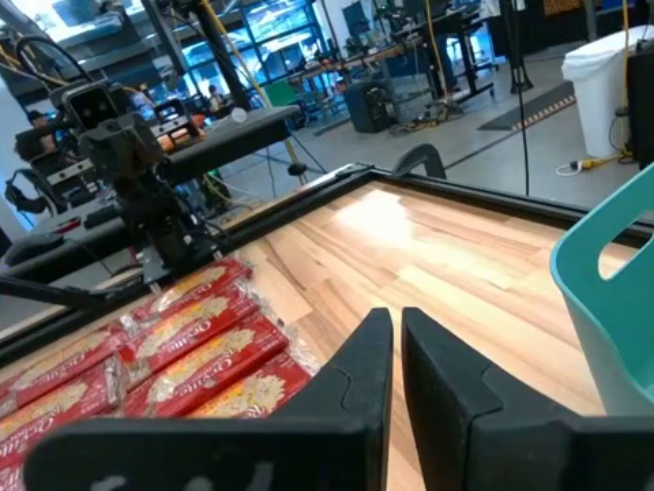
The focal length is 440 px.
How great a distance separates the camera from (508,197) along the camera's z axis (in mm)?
521

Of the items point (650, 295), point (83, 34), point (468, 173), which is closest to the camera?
point (650, 295)

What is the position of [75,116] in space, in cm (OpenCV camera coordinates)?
(-30.0, -15.4, 54.8)

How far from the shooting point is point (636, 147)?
6.580 feet

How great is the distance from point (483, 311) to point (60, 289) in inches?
24.33

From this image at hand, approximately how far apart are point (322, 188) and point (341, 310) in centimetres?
40.8

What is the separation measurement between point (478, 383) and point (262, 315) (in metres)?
0.440

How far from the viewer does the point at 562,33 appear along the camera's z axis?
4.703 meters

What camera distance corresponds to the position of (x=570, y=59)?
7.278 ft

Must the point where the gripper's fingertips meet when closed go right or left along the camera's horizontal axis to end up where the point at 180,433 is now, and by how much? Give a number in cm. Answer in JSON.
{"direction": "left", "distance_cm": 3.0}

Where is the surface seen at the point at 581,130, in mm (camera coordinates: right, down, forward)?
(1717, -778, 2848)

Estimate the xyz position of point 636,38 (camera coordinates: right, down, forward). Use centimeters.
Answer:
(154.4, -103.0, 207.3)

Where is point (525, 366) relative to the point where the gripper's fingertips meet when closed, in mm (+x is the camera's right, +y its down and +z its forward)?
(125, 68, 199)

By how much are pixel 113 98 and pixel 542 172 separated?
96.71 inches

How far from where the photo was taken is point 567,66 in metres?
2.233

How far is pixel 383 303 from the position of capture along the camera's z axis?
44.8 cm

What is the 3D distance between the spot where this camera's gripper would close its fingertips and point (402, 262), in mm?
405

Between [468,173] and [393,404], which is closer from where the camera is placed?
[393,404]

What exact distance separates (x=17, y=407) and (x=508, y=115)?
3878mm

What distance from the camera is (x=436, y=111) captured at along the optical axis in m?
4.515

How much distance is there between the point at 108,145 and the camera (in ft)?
1.733

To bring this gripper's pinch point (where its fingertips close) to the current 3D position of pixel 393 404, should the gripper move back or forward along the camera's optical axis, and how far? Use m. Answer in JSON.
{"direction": "forward", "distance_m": 0.216}

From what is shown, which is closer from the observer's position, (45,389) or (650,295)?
(650,295)

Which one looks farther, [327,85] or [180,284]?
[327,85]

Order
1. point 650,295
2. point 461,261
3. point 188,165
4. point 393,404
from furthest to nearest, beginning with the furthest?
point 188,165
point 461,261
point 393,404
point 650,295

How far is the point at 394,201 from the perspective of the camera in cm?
68.8

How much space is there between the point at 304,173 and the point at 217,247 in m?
0.784
